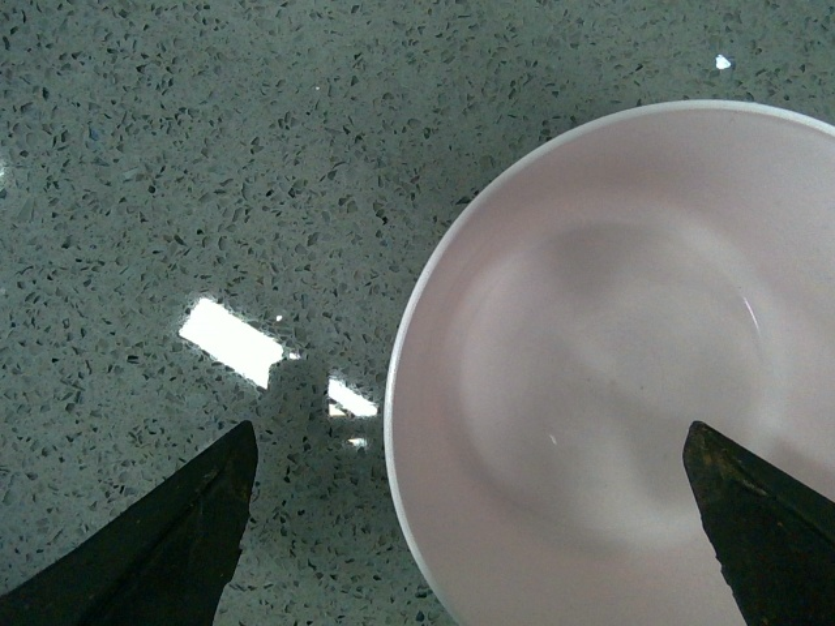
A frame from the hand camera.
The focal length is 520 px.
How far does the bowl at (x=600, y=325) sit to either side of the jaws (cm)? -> 4.0 centimetres to the right
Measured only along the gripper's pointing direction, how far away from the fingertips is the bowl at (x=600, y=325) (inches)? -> approximately 1.7 inches
